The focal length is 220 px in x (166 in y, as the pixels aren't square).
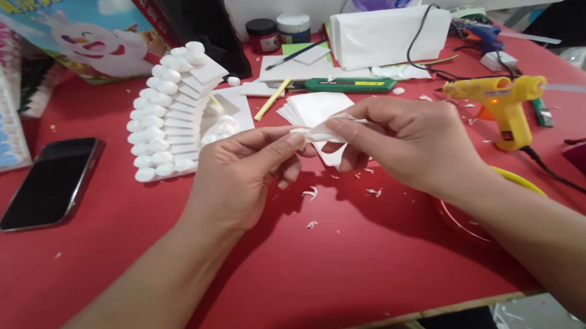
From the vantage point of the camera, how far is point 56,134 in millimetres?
345

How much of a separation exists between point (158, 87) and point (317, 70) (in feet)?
0.763

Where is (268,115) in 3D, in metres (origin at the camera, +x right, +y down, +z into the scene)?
(-0.036, -0.096, 0.321)

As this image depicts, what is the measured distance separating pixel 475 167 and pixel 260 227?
199 millimetres

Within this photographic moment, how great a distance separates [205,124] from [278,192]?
16.7cm

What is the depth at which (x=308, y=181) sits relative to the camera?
0.850ft

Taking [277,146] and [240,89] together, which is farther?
[240,89]

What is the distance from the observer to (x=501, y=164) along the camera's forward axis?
0.811 feet

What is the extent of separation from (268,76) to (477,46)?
0.374 metres

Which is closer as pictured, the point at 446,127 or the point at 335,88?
the point at 446,127

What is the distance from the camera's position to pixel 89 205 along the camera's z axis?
0.908 ft

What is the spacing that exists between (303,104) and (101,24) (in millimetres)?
290

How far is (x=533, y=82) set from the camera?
7.48 inches

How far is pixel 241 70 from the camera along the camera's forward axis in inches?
14.40

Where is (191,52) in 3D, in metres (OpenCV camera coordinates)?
(-0.121, -0.177, 0.255)

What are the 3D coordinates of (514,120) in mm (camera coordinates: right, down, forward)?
(243, -64, 225)

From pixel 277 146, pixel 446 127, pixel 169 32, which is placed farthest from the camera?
pixel 169 32

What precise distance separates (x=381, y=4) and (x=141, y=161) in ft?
1.577

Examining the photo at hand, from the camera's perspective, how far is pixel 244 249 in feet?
0.755

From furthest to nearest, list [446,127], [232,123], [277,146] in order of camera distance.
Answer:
[232,123] > [277,146] > [446,127]

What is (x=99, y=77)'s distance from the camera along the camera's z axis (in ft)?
1.216

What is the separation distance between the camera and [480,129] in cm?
27.1
